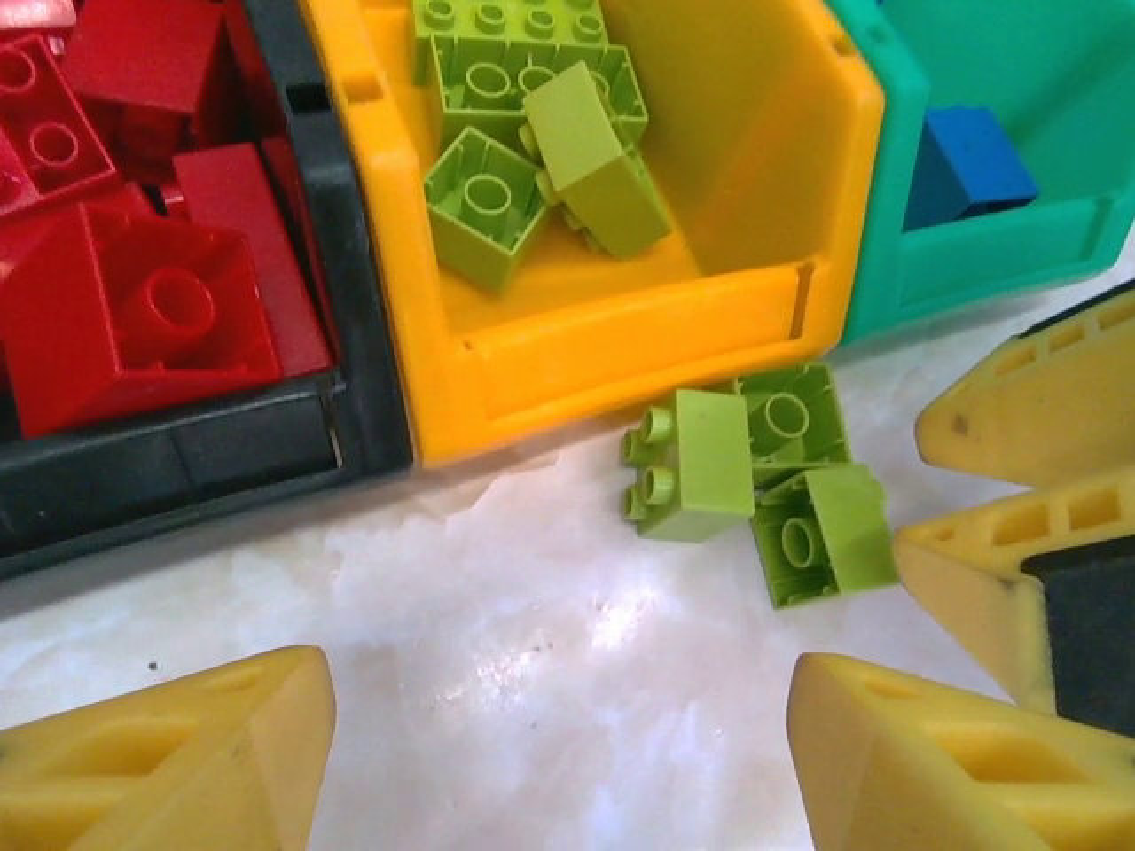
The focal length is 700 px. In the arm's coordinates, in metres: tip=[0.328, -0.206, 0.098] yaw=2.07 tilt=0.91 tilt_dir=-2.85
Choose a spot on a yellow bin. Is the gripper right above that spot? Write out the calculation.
Yellow bin: at (603, 337)
Going straight down, the gripper lands at: (472, 712)
Offset right in the image ≈ 0.019 m
Offset up in the image ≈ 0.079 m
Image right, in the arm's axes = (cos(yaw), sin(yaw)) = (cos(2.07), sin(2.07)) = (-0.479, 0.878)
Image up, in the arm's axes = (-sin(yaw), cos(yaw)) = (-0.878, -0.479)
Move = offset right × image right + offset up × image up = 0.019 × (-0.479, 0.878) + 0.079 × (-0.878, -0.479) = (-0.078, -0.021) m
New position = tip + move = (0.328, -0.206) + (-0.078, -0.021) = (0.250, -0.227) m
Length of the move = √((-0.078)² + (-0.021)²) = 0.081 m
Lined up (within 0.02 m)? 0.081 ≥ 0.02, so no
